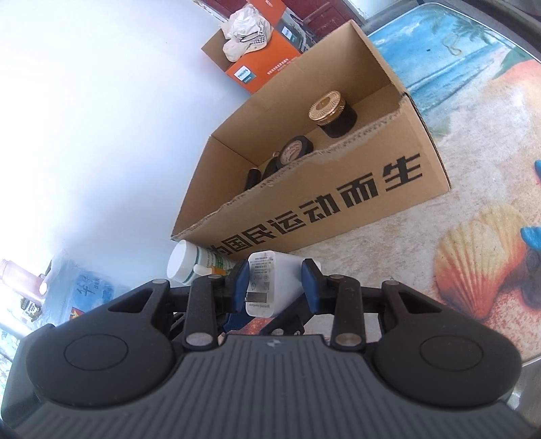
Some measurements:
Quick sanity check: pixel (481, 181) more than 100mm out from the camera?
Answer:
yes
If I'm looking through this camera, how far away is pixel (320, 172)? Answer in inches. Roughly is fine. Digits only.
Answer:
7
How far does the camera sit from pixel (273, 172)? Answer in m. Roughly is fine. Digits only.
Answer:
0.42
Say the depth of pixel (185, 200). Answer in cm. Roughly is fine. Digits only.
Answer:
36
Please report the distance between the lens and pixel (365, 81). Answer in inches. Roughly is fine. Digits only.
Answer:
13
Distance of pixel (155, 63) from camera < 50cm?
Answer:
no
